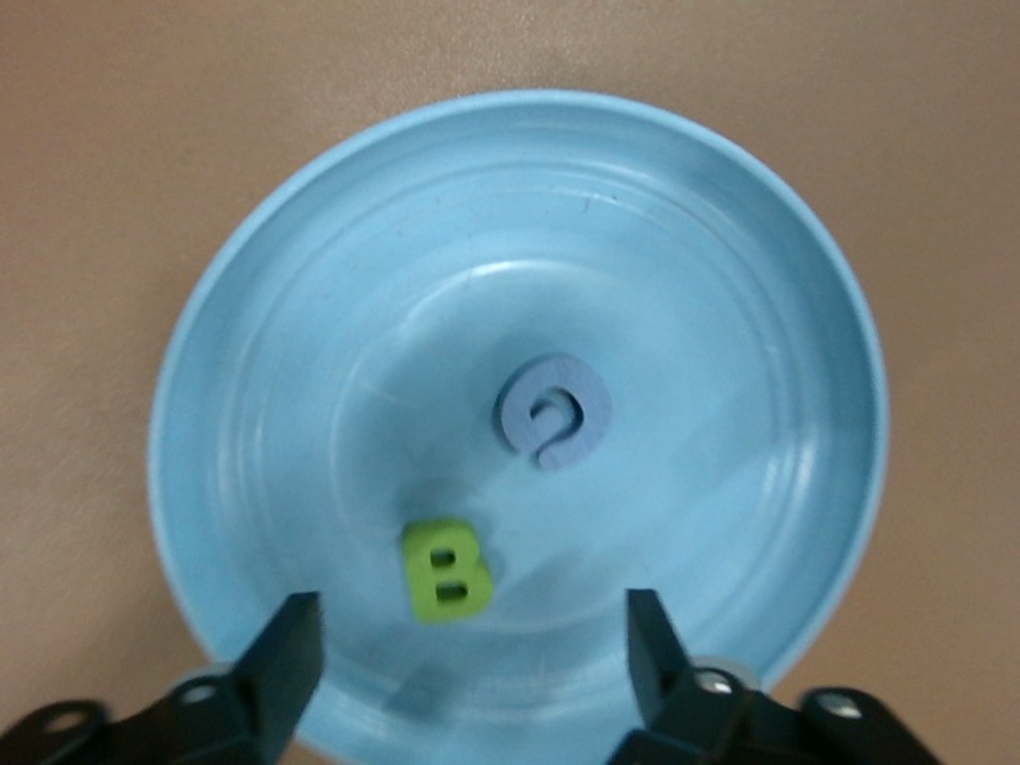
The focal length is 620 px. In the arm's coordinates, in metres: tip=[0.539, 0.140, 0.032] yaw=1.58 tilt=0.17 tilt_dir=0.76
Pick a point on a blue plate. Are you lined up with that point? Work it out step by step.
Blue plate: pixel (287, 333)
Going straight down, the gripper lands at: (468, 570)
Gap right in the image ≈ -0.046 m
Gap up in the image ≈ 0.071 m
Image right, in the arm's axes = (cos(yaw), sin(yaw)) = (cos(1.58), sin(1.58)) = (-0.009, 1.000)
Image up, in the arm's axes = (-sin(yaw), cos(yaw)) = (-1.000, -0.009)
Move = gap right × image right + gap up × image up = -0.046 × (-0.009, 1.000) + 0.071 × (-1.000, -0.009) = (-0.071, -0.047) m
Target = tip + move = (0.539, 0.140) + (-0.071, -0.047) = (0.468, 0.093) m
Length of the move = √((-0.071)² + (-0.047)²) = 0.085 m
Lined up (within 0.02 m)? 0.085 ≥ 0.02, so no
